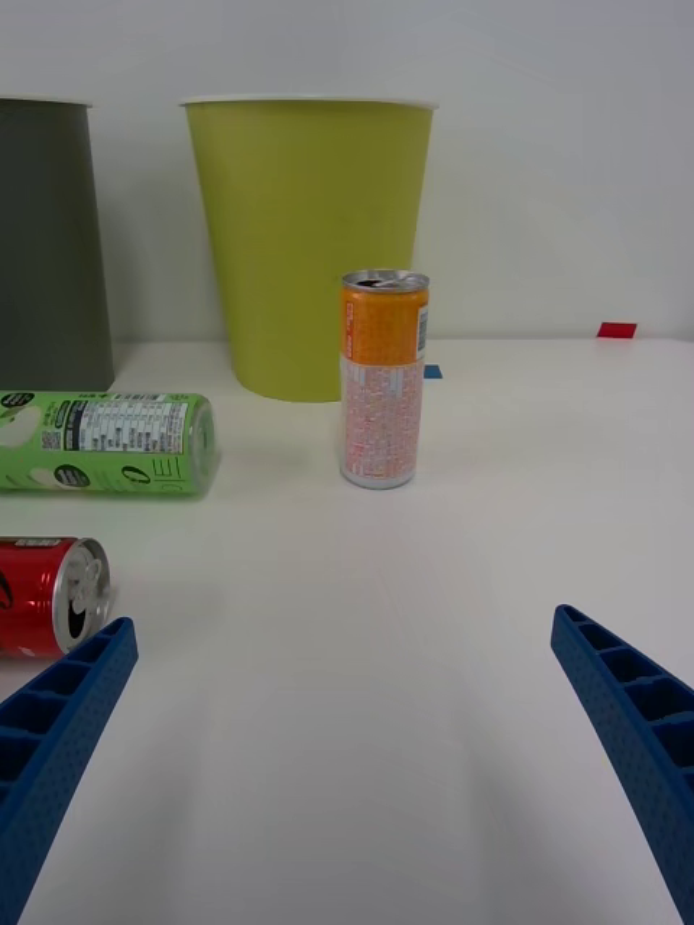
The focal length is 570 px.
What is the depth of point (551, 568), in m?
0.313
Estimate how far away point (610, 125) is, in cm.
55.6
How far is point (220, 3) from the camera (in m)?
0.491
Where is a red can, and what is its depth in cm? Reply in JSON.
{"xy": [46, 596], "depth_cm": 22.9}
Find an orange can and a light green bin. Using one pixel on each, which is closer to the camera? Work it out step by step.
Orange can: pixel (383, 325), depth ≈ 31.9 cm
Light green bin: pixel (285, 204), depth ≈ 40.8 cm
Compare the depths: 31.9 < 40.8
Closer: orange can
